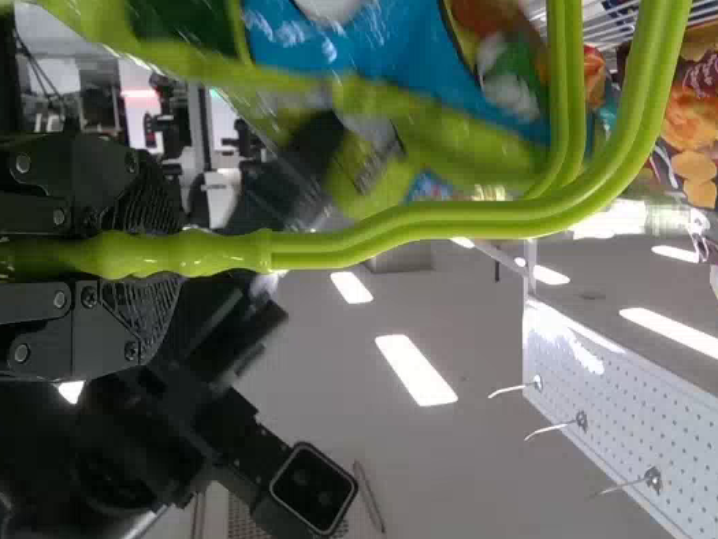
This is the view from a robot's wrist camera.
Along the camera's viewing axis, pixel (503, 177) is 16.2 centimeters out.
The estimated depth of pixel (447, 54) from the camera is 16.1 centimeters.
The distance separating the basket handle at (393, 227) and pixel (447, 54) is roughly 6.1 centimeters.
